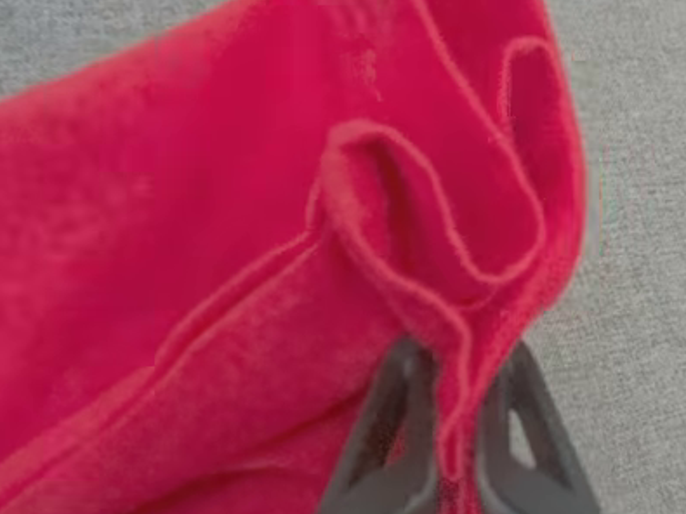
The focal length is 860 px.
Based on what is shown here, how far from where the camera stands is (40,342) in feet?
0.429

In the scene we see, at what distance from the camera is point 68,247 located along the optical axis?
0.429 ft

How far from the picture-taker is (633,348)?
0.576 feet

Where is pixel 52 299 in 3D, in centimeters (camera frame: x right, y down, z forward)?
(-4.1, 0.6, 13.1)

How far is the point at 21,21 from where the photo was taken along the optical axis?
0.177 m

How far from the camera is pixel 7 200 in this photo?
13.0 centimetres

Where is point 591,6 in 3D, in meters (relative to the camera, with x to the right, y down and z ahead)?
(0.064, -0.065, 0.214)

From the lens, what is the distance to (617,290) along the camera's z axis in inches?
7.10

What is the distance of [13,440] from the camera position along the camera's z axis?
13.0 cm

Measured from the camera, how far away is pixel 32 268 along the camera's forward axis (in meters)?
0.130

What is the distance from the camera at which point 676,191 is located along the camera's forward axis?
0.196 metres

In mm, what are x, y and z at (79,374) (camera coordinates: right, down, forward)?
(-38, 17, 133)
